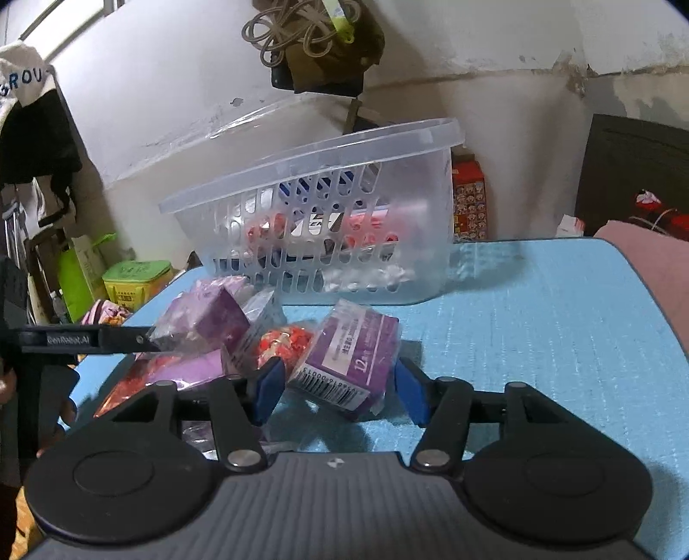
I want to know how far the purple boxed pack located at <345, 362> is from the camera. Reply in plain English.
Somewhere near 13.1 centimeters.
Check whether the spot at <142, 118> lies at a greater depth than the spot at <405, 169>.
yes
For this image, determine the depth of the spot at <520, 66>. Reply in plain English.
71.2 centimeters.
